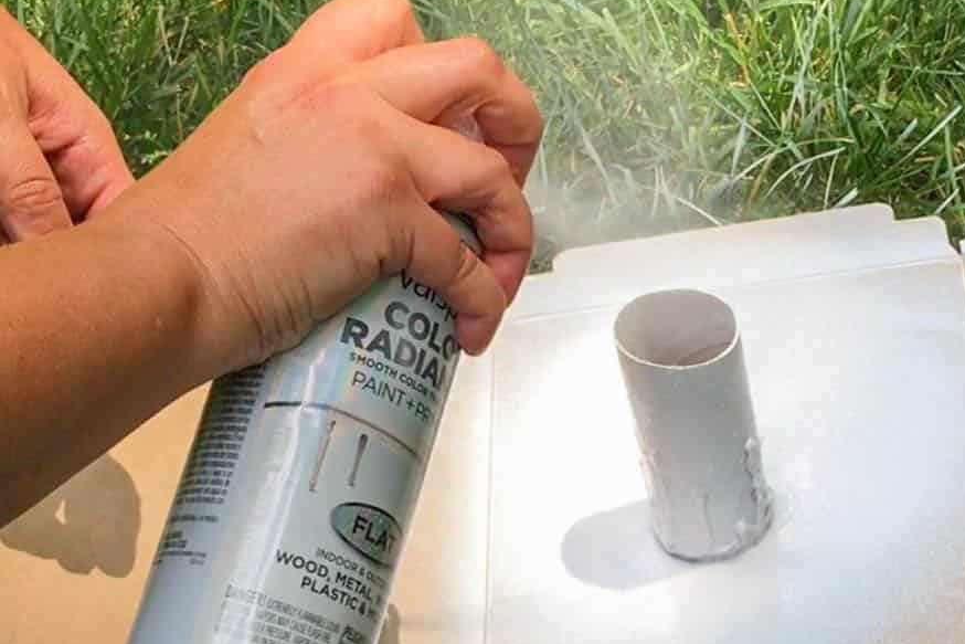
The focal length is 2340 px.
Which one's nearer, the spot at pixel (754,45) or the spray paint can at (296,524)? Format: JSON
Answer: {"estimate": "spray paint can at (296,524)"}
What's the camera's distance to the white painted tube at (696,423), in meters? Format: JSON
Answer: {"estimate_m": 0.724}
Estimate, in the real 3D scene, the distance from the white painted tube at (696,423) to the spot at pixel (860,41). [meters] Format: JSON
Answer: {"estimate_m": 0.263}
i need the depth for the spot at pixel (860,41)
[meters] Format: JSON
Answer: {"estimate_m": 0.922}
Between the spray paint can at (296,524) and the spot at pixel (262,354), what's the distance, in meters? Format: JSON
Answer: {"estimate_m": 0.048}
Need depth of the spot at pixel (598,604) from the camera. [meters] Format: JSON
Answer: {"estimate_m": 0.792}
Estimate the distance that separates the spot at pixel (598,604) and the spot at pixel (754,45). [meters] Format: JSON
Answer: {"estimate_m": 0.267}
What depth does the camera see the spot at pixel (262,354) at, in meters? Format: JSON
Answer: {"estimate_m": 0.650}
